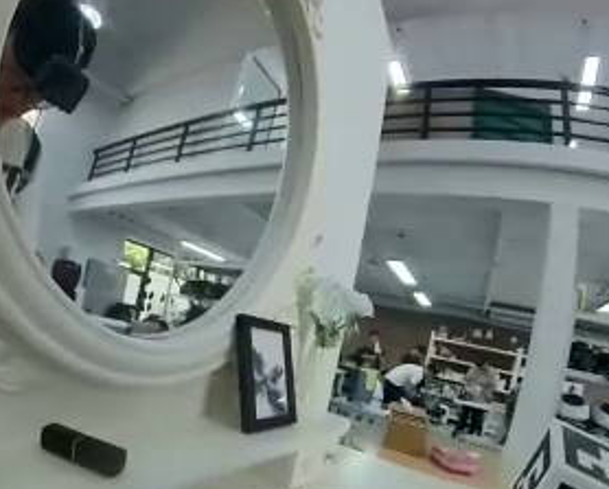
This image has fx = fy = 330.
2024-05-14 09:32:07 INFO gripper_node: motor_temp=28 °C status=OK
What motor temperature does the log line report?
The log line reports a motor temperature of 28 °C.
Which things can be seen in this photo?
In view are a white-framed mirror, a small black cylindrical object, a black picture frame, white flowers, a brown box, a pink item, shelves, a railing, ceiling lights and several people.
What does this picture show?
A white dressing table with a large mirror, a black-framed picture and white flowers stands in a bright two-level workspace where people are busy in the background.
100 mm: is the black lipstick @ 84,448 farther than that from the camera?
yes
How much larger is the depth of the spot at pixel 450,330 than that of the spot at pixel 40,450? In millimeters, please. Digits only.
5285
does the camera sit more than 900 mm from the spot at pixel 246,301
no
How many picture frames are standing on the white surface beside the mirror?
There is one picture frame.
